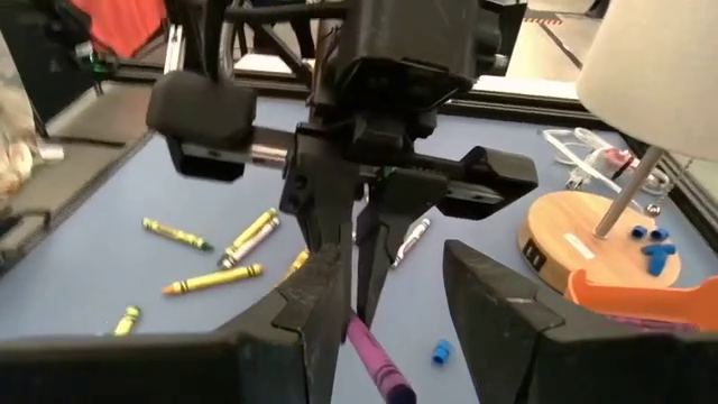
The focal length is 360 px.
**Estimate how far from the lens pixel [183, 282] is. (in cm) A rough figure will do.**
About 33cm.

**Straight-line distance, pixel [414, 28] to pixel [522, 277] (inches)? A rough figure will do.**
4in or so.

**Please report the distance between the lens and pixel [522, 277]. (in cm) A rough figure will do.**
8cm or so.

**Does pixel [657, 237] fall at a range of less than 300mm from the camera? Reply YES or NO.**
NO

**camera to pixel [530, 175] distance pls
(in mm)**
Roughly 185mm from the viewpoint.

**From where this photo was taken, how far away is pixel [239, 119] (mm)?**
Approximately 151mm.

